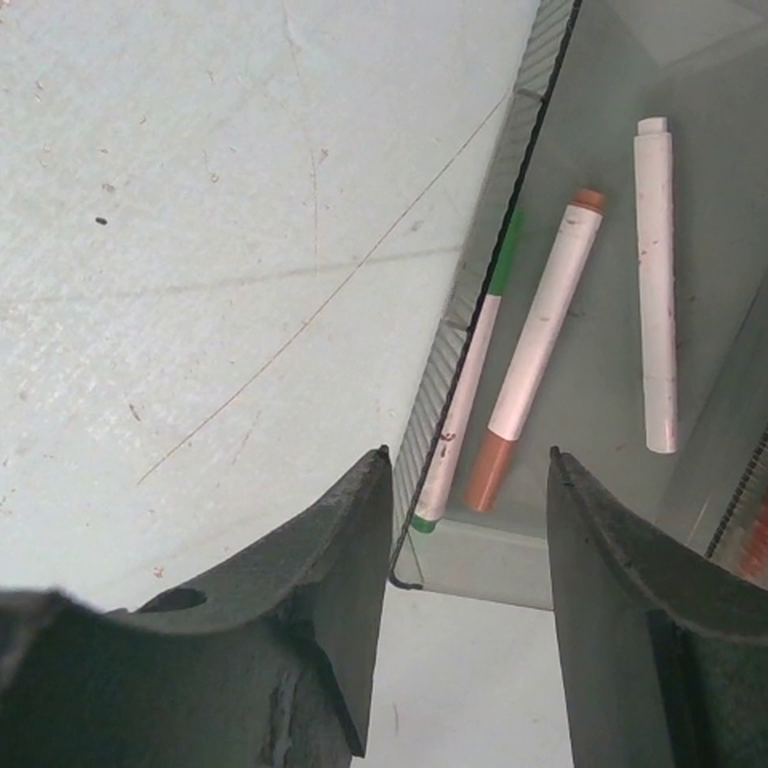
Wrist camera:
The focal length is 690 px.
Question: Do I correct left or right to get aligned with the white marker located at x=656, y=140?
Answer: Right.

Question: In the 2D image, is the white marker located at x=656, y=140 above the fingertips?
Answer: Yep.

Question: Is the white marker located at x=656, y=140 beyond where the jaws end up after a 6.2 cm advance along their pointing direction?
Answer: Yep.

